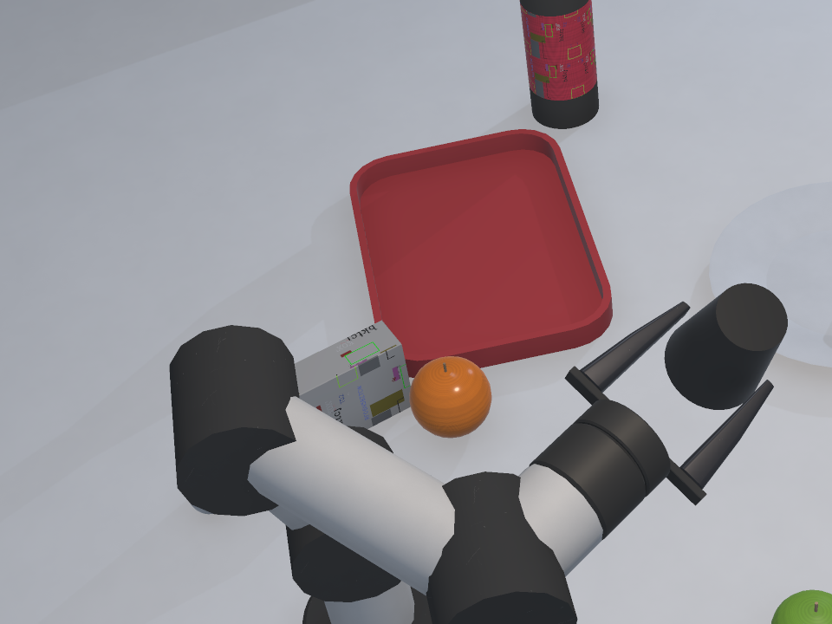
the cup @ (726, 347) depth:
105 centimeters
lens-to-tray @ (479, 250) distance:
158 centimeters
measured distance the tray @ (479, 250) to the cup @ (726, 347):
55 centimeters
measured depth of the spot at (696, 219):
157 centimeters
